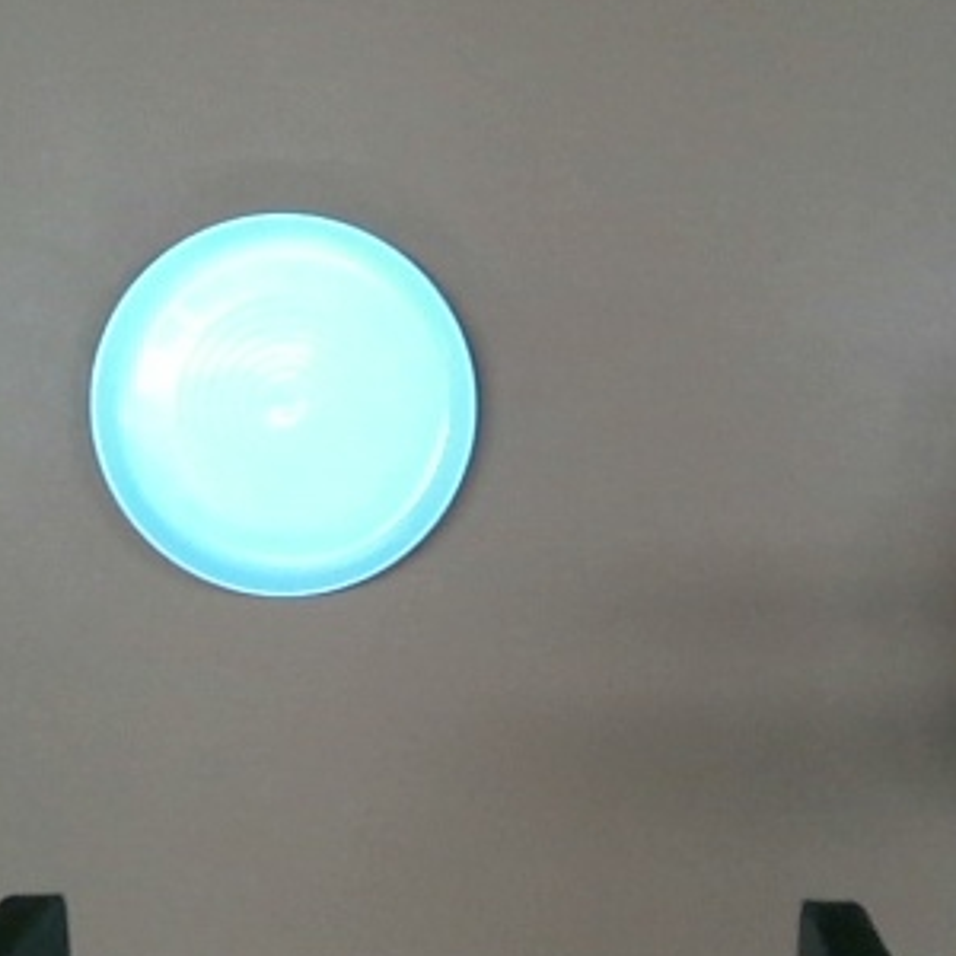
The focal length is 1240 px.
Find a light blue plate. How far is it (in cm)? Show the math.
Pixel: (285, 396)
Opposite edges: (94, 404), (473, 404)
Span in pixels = 473 - 94 = 379 px
Real span ≈ 18.4 cm
Distance = focal length · real span / span in pixels = 1240 · 18.4 / 379 = 60.2 cm
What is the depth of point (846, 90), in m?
0.625
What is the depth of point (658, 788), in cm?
63.8
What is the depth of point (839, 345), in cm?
63.2
